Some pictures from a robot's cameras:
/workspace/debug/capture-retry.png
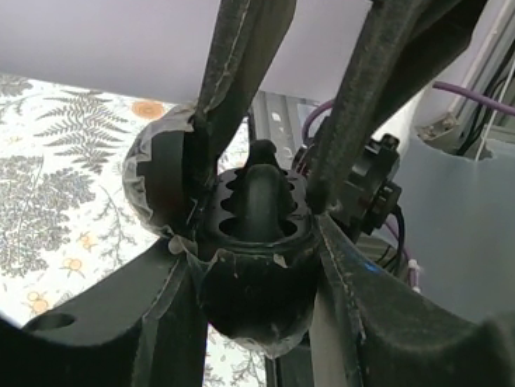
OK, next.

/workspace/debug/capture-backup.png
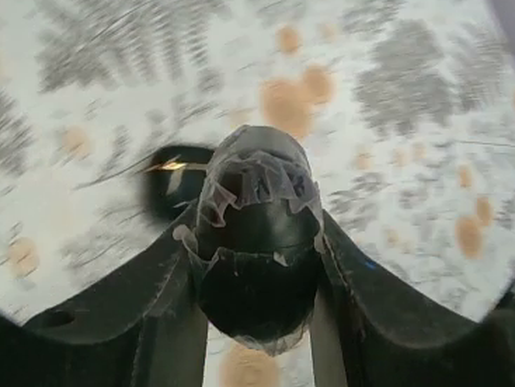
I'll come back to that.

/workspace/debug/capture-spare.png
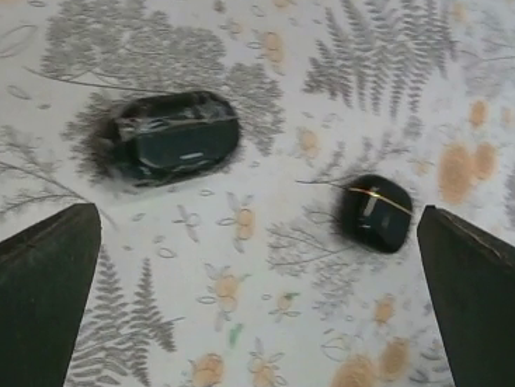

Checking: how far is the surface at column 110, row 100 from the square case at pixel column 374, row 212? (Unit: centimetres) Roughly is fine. 17 cm.
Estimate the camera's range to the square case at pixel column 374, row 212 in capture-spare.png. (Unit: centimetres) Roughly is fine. 32 cm.
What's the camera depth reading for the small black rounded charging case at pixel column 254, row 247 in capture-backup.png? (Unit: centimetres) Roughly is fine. 10 cm.
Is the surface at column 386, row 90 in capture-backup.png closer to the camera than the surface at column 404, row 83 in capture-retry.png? No.
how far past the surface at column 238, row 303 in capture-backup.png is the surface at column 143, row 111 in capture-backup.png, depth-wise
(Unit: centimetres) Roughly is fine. 21 cm.
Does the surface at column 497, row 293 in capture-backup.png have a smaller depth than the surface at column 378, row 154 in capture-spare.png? No.
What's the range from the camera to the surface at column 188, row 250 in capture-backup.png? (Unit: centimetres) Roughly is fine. 11 cm.
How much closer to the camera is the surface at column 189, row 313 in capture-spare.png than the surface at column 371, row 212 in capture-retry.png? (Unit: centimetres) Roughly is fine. 16 cm.
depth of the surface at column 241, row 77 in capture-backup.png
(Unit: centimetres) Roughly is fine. 36 cm.
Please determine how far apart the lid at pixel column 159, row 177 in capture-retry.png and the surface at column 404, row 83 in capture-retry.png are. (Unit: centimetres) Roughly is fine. 7 cm.
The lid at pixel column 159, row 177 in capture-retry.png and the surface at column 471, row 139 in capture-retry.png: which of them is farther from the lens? The surface at column 471, row 139 in capture-retry.png.
